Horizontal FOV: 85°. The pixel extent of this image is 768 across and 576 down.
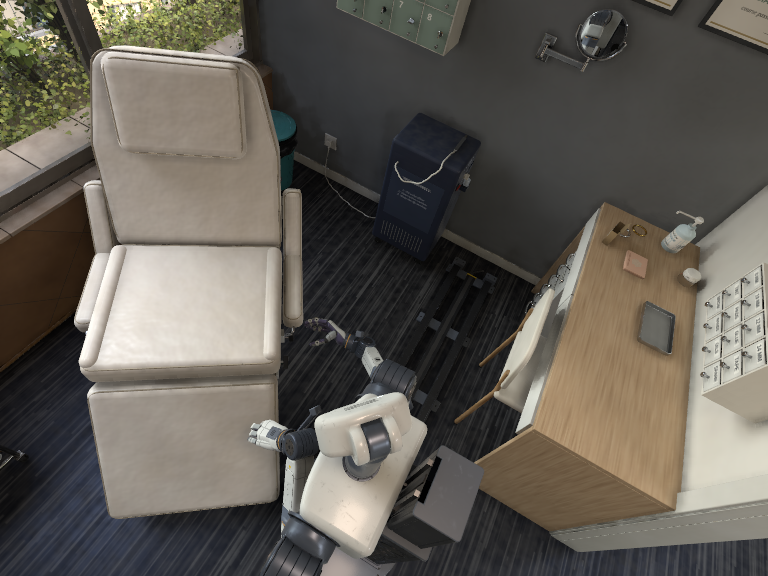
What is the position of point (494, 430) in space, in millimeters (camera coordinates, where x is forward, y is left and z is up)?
(2039, -536, -691)

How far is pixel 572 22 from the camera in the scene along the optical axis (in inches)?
62.91

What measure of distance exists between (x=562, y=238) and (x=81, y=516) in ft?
8.172

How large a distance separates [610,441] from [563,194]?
1.254 meters

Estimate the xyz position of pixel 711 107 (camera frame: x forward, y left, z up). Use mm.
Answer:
(1574, -1226, 676)

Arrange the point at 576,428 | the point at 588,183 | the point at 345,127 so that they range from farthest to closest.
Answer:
the point at 345,127, the point at 588,183, the point at 576,428

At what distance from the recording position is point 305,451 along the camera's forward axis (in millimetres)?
1074

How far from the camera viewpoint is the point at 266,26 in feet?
7.391

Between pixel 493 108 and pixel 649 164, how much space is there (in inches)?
28.39

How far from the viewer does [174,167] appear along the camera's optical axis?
4.748 feet

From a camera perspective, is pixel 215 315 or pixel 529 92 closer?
pixel 215 315

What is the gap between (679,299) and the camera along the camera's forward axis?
1.692 metres

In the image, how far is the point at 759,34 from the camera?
1.369 meters

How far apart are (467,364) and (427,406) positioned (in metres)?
0.351

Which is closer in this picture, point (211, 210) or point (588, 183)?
point (211, 210)

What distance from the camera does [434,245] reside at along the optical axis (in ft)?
8.226

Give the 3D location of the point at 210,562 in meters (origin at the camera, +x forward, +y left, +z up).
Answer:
(1.568, 0.647, -1.024)

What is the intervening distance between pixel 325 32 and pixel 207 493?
6.997ft

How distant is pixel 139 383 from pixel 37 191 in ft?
3.116

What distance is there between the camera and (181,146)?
1.346m

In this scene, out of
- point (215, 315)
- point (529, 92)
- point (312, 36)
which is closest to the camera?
point (215, 315)

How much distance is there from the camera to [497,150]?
211.0 cm

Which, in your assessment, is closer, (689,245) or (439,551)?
(439,551)
